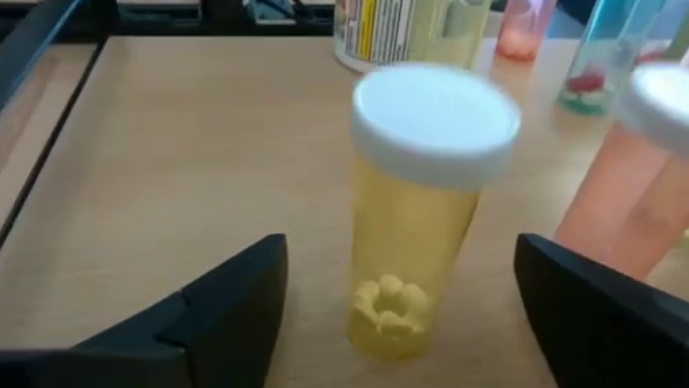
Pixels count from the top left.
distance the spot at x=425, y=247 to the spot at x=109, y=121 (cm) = 13.8
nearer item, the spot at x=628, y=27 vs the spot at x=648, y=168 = spot at x=648, y=168
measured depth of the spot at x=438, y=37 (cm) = 14.1
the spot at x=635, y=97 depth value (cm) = 7.8
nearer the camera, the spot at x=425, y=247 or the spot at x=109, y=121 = spot at x=425, y=247
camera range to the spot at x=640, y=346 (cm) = 6.4
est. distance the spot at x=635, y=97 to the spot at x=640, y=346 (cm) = 4.5
